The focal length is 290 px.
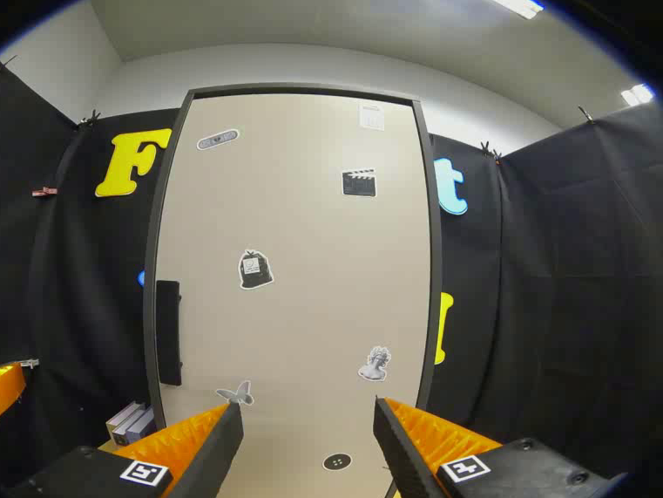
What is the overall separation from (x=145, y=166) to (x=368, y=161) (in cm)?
80.5

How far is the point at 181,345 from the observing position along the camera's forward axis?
0.860 feet

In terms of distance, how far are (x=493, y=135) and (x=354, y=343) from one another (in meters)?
1.35

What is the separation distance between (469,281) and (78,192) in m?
1.43

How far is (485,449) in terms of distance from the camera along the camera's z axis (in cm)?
6.7

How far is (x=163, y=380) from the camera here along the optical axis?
0.793 ft

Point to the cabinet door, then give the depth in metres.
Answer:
[292, 298], 0.294 metres

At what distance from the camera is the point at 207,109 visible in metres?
0.34

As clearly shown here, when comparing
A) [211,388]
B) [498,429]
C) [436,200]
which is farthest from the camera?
[498,429]

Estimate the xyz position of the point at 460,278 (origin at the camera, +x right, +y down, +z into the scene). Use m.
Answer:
(0.448, 0.105, 0.890)

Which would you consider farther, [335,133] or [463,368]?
[463,368]

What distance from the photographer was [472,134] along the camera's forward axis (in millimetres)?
1076

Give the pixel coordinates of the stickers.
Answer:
[256, 269]

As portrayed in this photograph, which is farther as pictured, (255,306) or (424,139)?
(424,139)

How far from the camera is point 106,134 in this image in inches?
28.88

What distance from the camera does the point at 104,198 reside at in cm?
70.8

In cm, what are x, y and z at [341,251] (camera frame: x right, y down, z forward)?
(1.1, 0.3, 31.1)

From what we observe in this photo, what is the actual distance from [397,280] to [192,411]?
0.986 feet

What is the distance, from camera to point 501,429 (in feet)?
2.03
